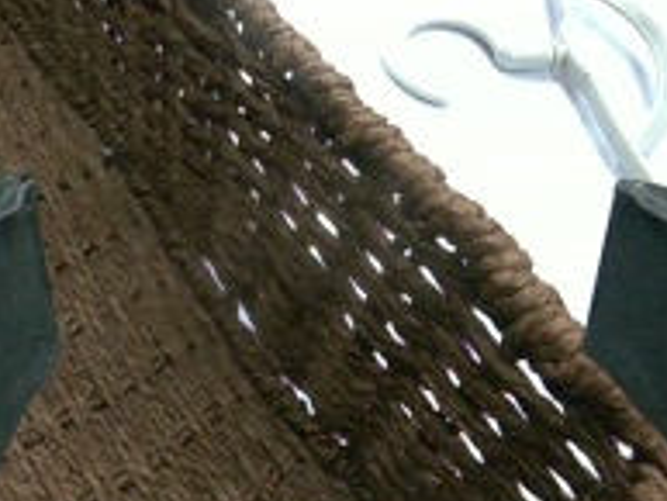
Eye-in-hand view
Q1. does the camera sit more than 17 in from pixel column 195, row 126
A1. No

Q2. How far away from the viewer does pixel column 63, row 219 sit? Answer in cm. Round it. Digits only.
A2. 26

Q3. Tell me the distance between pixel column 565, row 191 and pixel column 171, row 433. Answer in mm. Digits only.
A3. 195

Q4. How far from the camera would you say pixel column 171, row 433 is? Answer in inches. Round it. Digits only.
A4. 9

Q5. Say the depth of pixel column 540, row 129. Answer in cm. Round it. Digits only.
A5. 34

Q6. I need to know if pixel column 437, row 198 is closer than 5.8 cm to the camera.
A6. No

